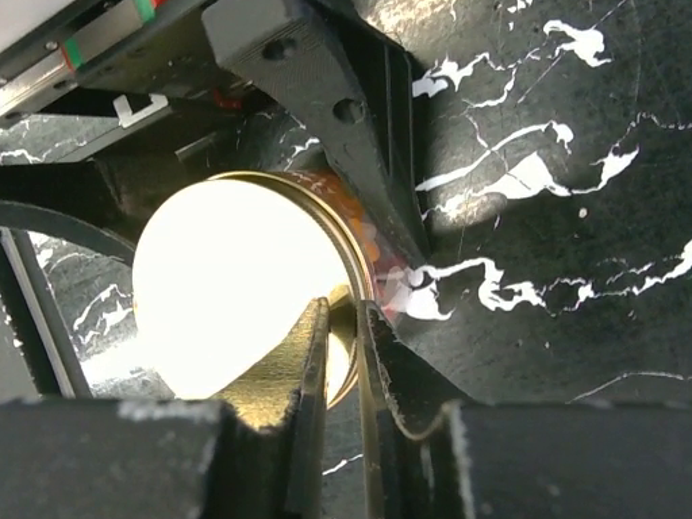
> depth from camera for the surface at x=230, y=288
A: 8 cm
B: 16 cm
C: 34 cm
B
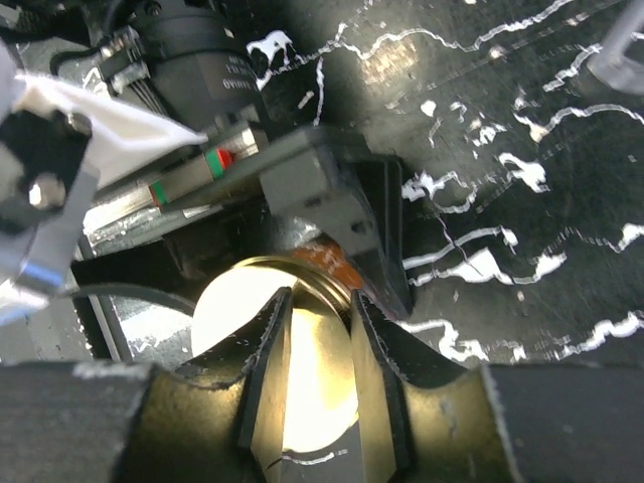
> depth from camera for the surface at x=620, y=63
A: 14 cm
B: 4 cm
C: 8 cm
A
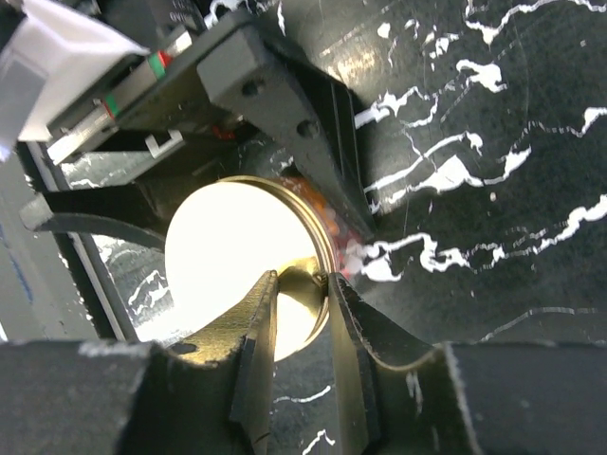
> depth from camera for the surface at x=393, y=300
A: 21 cm
B: 3 cm
C: 6 cm
D: 11 cm
A
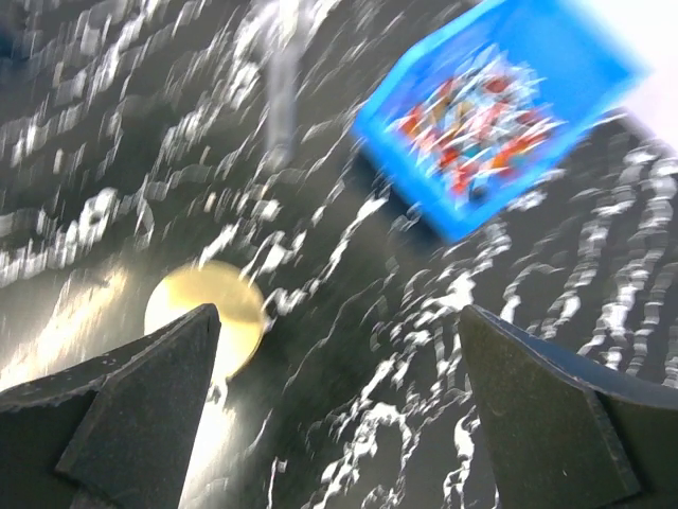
> depth from camera for the surface at x=617, y=244
A: 48 cm
B: 105 cm
A
